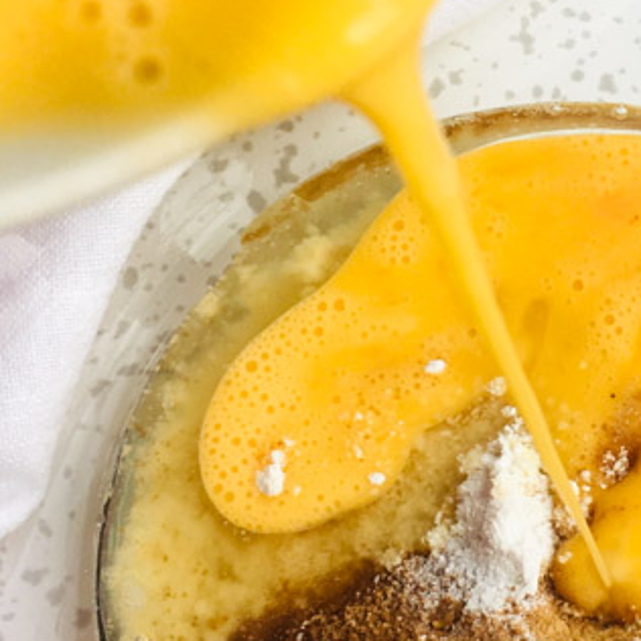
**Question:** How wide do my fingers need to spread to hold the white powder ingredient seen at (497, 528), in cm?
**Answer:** 1.7 cm.

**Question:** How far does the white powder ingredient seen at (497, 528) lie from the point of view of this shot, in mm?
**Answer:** 375 mm.

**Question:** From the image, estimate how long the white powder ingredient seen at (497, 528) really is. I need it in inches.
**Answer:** 1.1 in.

